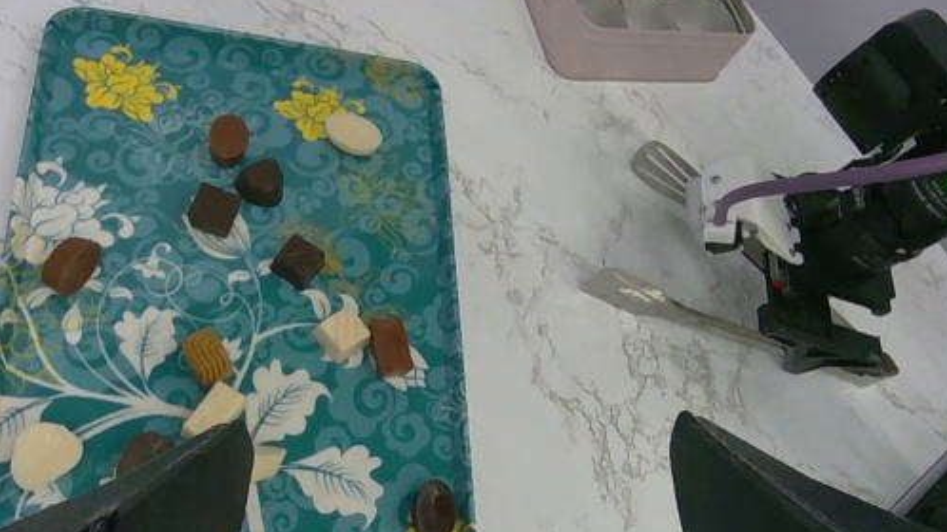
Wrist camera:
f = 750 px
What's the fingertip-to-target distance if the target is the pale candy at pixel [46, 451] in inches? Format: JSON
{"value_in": 12.2}
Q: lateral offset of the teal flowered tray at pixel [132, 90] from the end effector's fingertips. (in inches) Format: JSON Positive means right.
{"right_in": -8.5}
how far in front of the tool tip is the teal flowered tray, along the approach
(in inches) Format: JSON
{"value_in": 14.1}
